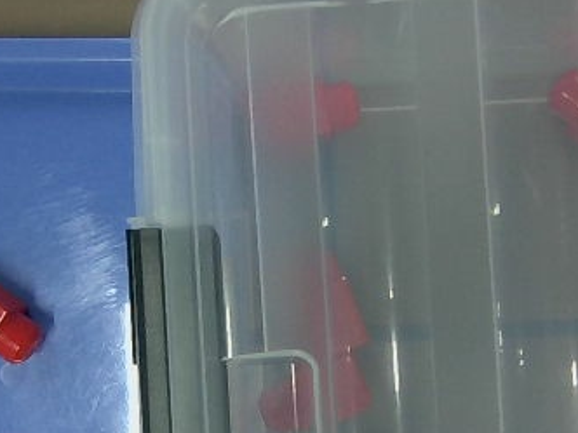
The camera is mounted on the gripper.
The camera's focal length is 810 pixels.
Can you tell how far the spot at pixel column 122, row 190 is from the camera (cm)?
47.8
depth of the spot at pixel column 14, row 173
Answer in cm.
48.1
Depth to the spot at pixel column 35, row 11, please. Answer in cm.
48.4
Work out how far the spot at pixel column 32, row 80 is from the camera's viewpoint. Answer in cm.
47.3
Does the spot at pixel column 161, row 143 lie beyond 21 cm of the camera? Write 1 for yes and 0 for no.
1
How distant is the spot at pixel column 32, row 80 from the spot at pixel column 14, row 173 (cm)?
5.6
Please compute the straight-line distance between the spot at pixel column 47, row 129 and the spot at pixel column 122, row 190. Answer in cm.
5.9
